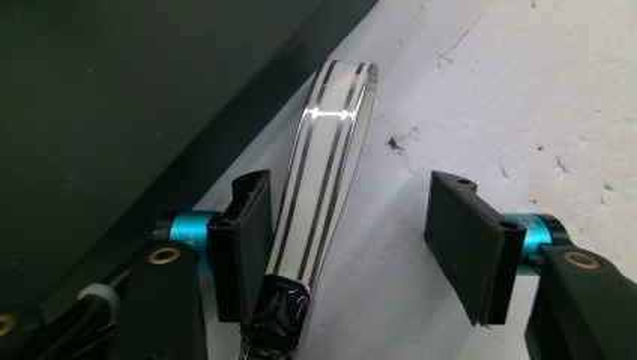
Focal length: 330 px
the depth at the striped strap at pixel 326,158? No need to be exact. 9 cm
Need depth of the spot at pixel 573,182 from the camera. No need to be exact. 11 cm
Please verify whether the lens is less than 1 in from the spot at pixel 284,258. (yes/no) no
